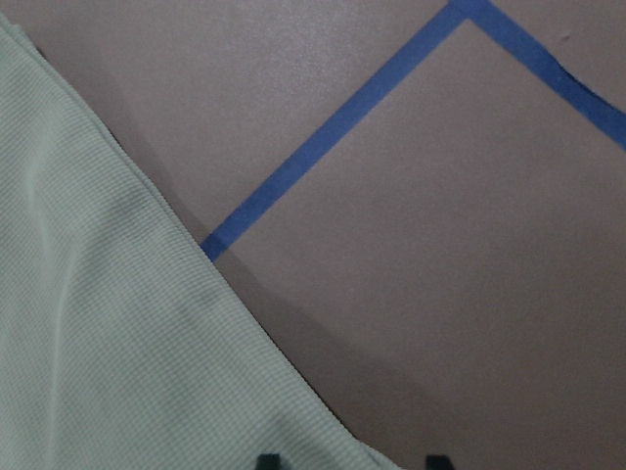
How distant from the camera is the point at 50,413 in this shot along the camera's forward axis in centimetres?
18.9

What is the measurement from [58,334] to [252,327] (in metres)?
0.09

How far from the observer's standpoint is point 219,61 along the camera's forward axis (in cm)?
20.4

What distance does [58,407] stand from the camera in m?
0.19

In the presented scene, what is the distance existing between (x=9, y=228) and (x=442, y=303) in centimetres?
19.8

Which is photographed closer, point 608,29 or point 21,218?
point 608,29

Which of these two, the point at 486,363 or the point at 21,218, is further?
the point at 21,218

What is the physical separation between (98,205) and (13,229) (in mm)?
53

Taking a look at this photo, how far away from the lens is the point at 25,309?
205 mm

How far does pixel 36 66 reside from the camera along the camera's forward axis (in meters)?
0.22

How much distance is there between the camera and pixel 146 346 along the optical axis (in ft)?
0.58

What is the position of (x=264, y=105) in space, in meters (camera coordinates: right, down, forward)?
(-0.021, -0.055, 0.196)

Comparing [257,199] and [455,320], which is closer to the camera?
[455,320]

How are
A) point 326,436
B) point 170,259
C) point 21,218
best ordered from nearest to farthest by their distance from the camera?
point 326,436 < point 170,259 < point 21,218

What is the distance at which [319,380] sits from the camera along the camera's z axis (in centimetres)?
17.6

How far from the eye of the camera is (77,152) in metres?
0.20

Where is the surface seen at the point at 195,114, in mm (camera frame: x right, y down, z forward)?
(-54, -54, 203)

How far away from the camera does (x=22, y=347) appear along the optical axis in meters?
0.20

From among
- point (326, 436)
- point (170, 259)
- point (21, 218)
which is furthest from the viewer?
point (21, 218)

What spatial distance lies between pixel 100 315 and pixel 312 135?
0.374 ft

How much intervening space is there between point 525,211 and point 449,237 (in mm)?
28

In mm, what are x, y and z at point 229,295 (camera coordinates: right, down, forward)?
(-34, 25, 182)

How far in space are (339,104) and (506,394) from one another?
12.7 cm
